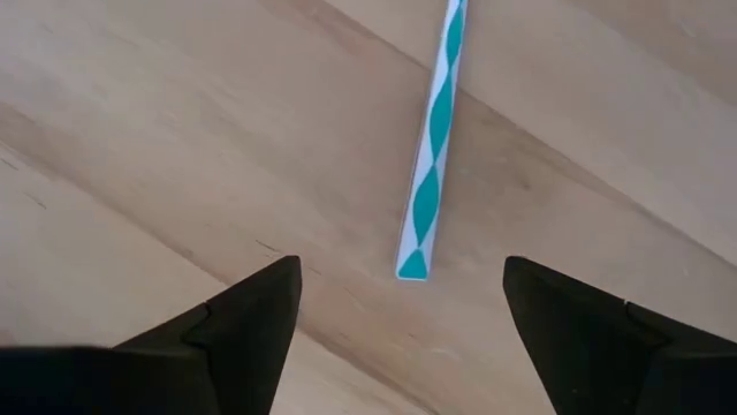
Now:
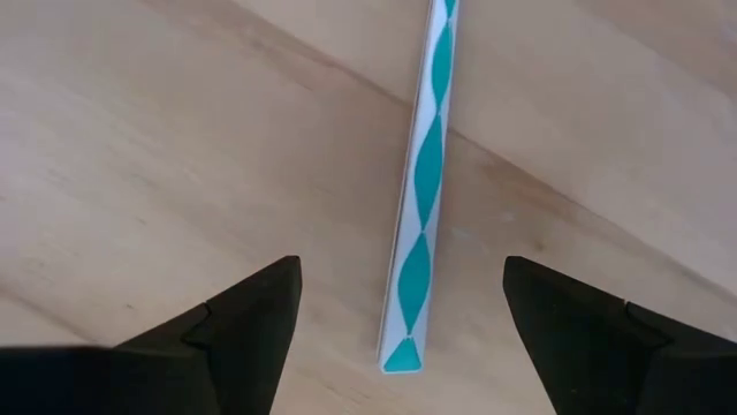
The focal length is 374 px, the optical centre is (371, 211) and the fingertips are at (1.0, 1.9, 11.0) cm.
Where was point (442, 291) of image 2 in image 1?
[448, 219]
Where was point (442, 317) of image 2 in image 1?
[446, 242]
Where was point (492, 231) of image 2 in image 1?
[489, 170]
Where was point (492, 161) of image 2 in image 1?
[492, 116]
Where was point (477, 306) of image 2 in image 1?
[476, 236]
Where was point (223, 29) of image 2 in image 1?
[296, 10]
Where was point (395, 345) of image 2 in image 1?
[407, 256]
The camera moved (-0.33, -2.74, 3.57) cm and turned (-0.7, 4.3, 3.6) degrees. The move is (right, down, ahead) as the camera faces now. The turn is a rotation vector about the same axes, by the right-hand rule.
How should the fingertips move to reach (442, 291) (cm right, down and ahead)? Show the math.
Match in image 1: (448, 219)
Lens distortion: small
With the camera's turn undone = (448, 219) rotated by (0.7, -4.3, -3.6) degrees = (419, 210)
Parallax in y = 210 - 291 = -81 px
Pixels from centre = 210 - 211 = -1 px
Depth = (focal length × move down - pixels from centre × move ahead) / parallax = (374 × (-2.74) - (-1) × 3.57) / (-81) = (-1024.76 - (-3.57)) / (-81) = -1021.19 / (-81) = 12.6 cm
Right of the camera = (x - centre x) × depth / focal length = (442 - 371) × 12.6 / 374 = 2.4 cm
Down from the camera = (y - centre y) × depth / focal length = (291 - 211) × 12.6 / 374 = 2.7 cm
From the fingertips = (right, down, depth) - fingertips = (2.4, 2.7, 12.6) - (1.0, 1.9, 11.0) = (1.4, 0.8, 1.6) cm
Between the fingers? maybe
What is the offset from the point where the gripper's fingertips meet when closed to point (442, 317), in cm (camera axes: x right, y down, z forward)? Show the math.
Match in image 1: (446, 242)
Lens distortion: small
With the camera's turn undone = (446, 242) rotated by (0.7, -4.3, -3.6) degrees = (419, 233)
Parallax in y = 233 - 317 = -84 px
Pixels from centre = 233 - 211 = 22 px
Depth = (focal length × move down - pixels from centre × move ahead) / parallax = (374 × (-2.74) - 22 × 3.57) / (-84) = (-1024.76 - 78.54) / (-84) = -1103.3 / (-84) = 13.1 cm
Right of the camera = (x - centre x) × depth / focal length = (442 - 371) × 13.1 / 374 = 2.5 cm
Down from the camera = (y - centre y) × depth / focal length = (317 - 211) × 13.1 / 374 = 3.7 cm
From the fingertips = (right, down, depth) - fingertips = (2.5, 3.7, 13.1) - (1.0, 1.9, 11.0) = (1.5, 1.8, 2.1) cm
Between the fingers? no
